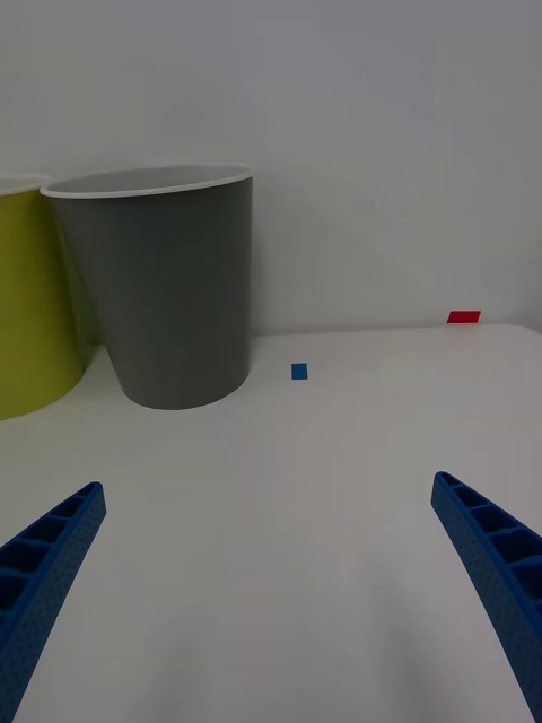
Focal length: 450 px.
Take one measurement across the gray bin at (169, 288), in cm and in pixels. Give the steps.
Actual size ≈ 28.2 cm
Edges: (145, 169), (165, 409)
Apparent size = √((165 − 145)² + (409 − 169)²) = 241 px
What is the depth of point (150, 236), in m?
0.37
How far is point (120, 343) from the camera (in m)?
0.45
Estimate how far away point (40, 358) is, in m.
0.47
